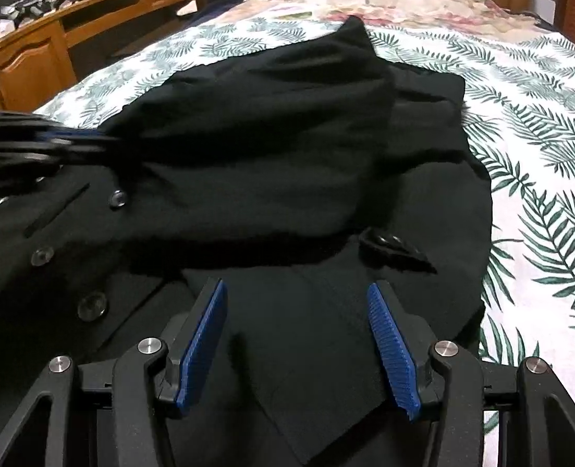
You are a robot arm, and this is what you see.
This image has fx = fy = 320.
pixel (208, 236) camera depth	0.184 metres
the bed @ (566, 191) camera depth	0.223 metres
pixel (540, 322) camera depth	0.153 metres
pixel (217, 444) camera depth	0.121 metres
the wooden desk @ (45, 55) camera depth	0.854 metres
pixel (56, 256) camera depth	0.214 metres
